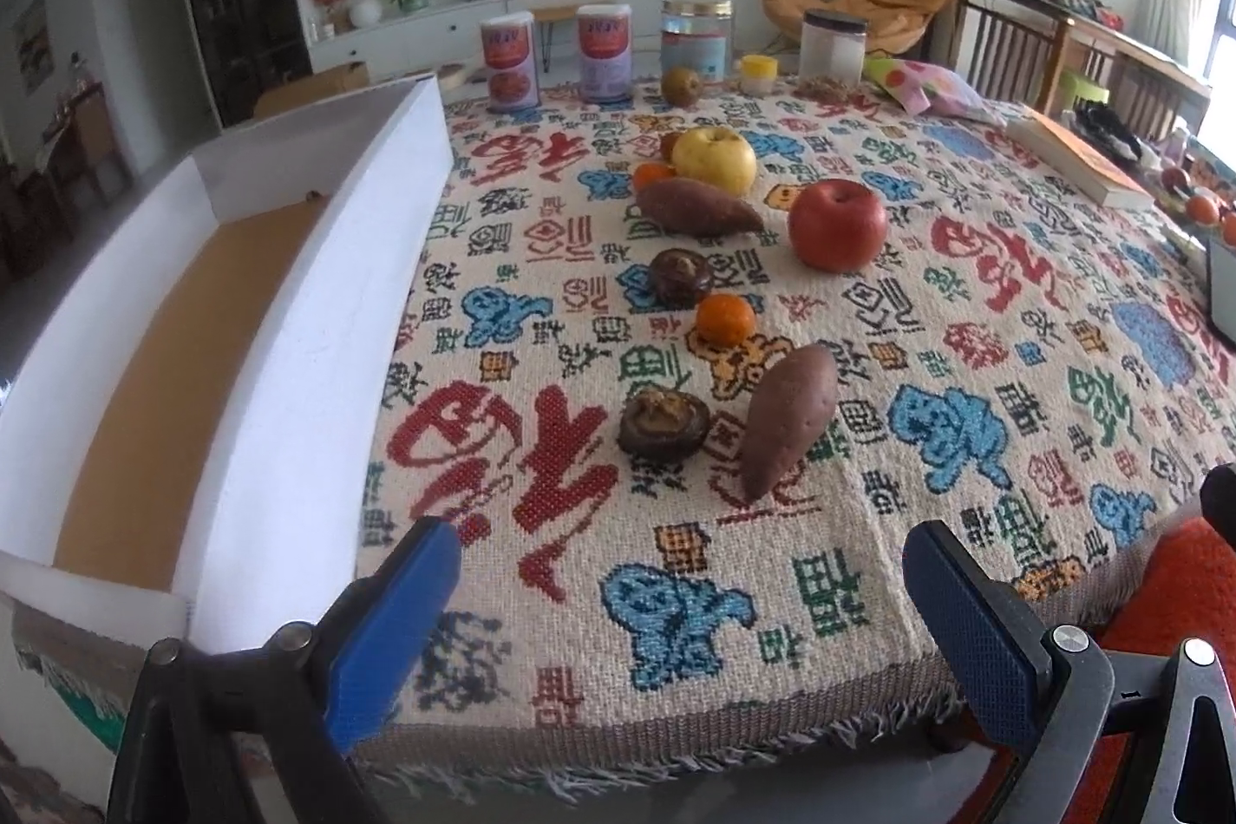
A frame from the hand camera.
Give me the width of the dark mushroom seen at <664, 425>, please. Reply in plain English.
roughly 4.1 centimetres
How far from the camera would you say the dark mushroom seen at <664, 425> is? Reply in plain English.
Close to 23.9 centimetres.
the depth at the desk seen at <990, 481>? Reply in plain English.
Maybe 24.2 centimetres.
